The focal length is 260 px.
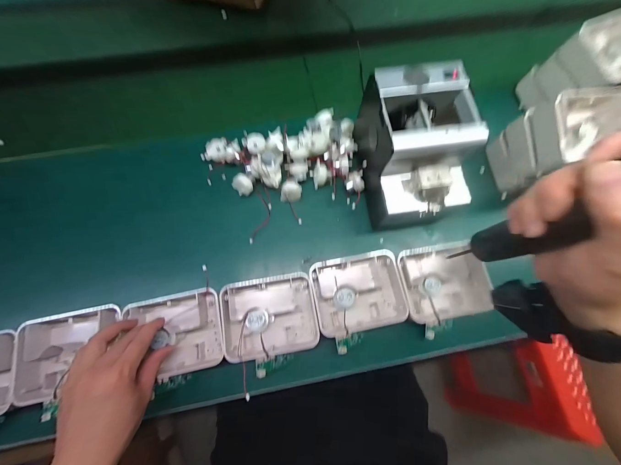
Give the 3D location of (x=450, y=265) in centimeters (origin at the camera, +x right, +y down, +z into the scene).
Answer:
(21.5, 5.1, 40.4)

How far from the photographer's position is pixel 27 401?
1.082ft

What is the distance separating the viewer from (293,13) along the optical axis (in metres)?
0.672

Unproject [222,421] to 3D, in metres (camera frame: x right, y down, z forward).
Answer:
(-0.168, 0.360, 0.504)

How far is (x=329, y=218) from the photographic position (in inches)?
17.91

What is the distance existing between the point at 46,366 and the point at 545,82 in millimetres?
895

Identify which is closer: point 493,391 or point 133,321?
point 133,321

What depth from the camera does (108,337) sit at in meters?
0.314

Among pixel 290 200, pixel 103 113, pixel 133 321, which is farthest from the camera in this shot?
pixel 103 113

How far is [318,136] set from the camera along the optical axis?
0.428 meters

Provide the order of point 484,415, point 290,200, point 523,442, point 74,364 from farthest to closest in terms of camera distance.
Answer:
point 484,415 > point 523,442 > point 290,200 > point 74,364

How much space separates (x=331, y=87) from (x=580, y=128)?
2.035 ft

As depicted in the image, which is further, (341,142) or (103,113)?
(103,113)

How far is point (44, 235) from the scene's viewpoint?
2.046ft

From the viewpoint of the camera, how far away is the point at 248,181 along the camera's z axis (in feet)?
1.411

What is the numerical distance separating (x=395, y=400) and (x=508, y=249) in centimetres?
33.8

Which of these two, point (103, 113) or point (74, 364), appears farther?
point (103, 113)

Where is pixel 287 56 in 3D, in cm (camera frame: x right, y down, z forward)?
(-6.4, -48.5, 73.0)

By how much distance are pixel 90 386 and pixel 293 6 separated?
842mm

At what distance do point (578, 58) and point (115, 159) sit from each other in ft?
3.109

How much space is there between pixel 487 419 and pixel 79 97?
1.450 m

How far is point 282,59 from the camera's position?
72.8 cm

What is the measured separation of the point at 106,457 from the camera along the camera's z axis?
257 millimetres
